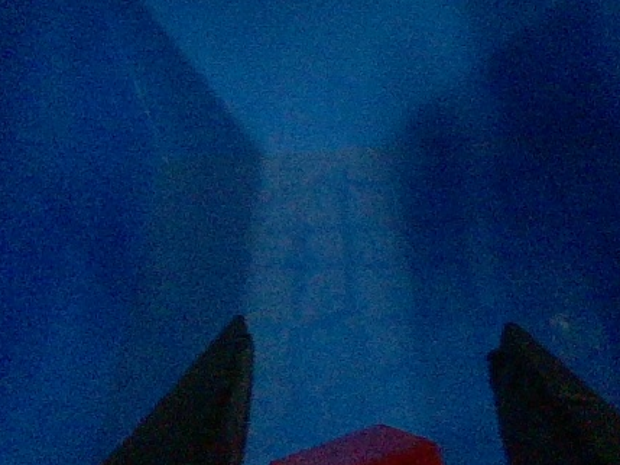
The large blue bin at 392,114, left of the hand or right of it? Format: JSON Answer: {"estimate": "right"}
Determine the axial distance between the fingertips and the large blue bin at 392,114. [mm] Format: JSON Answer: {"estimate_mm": 274}
